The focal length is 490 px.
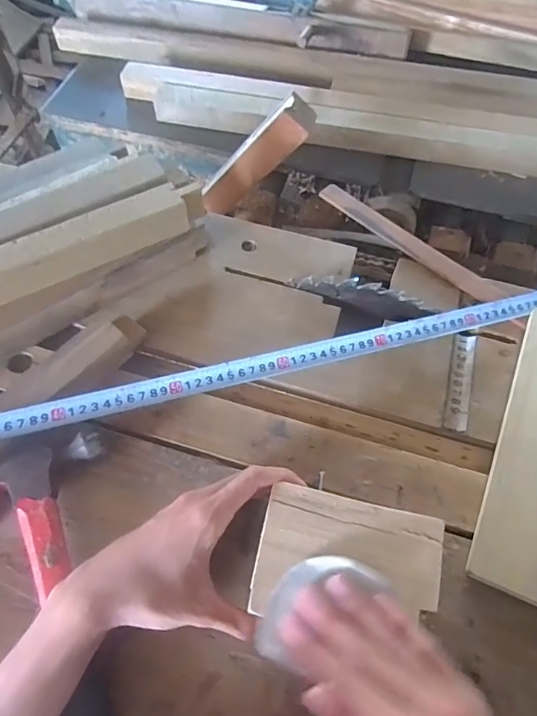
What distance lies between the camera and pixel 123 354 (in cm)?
46.3

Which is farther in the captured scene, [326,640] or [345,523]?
[345,523]

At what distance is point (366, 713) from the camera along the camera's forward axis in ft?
0.878

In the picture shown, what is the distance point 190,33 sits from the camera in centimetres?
80.9

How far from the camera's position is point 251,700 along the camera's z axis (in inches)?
13.54

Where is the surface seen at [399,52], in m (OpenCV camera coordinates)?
(0.215, -0.503, 0.804)

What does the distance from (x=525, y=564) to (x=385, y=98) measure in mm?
667

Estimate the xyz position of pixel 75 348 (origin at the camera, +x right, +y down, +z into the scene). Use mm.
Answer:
(-174, -8, 439)

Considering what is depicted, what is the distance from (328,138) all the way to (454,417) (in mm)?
481

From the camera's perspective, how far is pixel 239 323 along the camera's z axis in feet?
1.684

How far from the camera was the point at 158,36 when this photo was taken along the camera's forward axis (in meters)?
0.806

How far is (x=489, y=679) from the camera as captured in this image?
35.4 centimetres

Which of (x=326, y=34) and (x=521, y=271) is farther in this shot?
(x=326, y=34)

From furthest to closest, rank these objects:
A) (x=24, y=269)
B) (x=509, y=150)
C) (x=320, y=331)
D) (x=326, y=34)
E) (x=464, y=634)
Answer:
(x=326, y=34) > (x=509, y=150) > (x=320, y=331) > (x=24, y=269) > (x=464, y=634)

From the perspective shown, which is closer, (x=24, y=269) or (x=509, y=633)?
(x=509, y=633)

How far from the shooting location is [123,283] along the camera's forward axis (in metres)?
0.498

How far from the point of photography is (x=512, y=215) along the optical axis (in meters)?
0.699

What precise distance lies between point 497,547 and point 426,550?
84mm

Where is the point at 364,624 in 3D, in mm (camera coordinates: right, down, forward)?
(59, 165, 303)

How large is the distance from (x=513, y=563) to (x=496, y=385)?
16.4cm

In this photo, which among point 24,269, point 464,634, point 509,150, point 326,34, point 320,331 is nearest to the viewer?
point 464,634

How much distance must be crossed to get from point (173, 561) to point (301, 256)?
0.348m

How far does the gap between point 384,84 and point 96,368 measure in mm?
636
